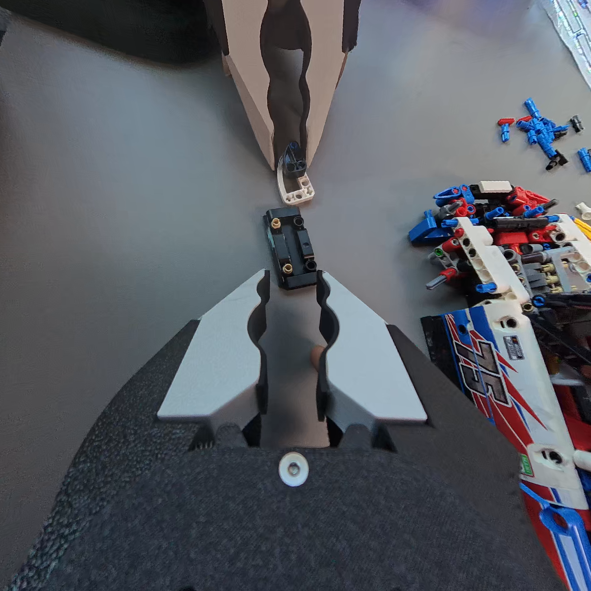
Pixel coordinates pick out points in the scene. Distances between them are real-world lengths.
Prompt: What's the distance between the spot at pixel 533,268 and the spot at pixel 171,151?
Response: 10.1 inches

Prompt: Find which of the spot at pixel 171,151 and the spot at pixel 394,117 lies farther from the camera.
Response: the spot at pixel 394,117

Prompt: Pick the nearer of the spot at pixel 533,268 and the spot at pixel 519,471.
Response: the spot at pixel 519,471

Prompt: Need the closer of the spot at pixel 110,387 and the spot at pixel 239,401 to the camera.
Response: the spot at pixel 239,401

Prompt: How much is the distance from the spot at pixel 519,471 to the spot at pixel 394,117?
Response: 10.3 inches

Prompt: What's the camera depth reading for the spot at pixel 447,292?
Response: 7.2 inches

